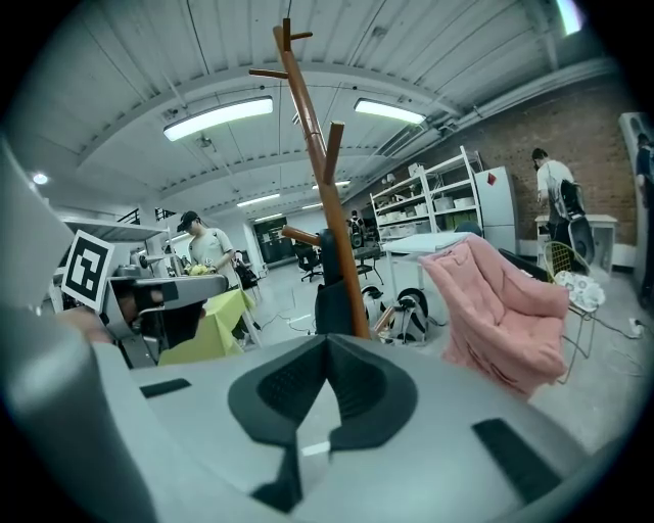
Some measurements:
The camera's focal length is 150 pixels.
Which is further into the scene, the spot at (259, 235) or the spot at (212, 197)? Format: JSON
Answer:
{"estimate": "spot at (259, 235)"}
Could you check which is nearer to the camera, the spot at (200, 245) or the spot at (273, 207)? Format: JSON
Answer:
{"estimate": "spot at (200, 245)"}
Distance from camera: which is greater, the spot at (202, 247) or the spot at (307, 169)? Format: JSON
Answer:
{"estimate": "spot at (307, 169)"}
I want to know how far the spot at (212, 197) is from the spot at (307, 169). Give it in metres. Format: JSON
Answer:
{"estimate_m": 2.54}
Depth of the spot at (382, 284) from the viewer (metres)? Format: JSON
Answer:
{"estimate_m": 2.42}
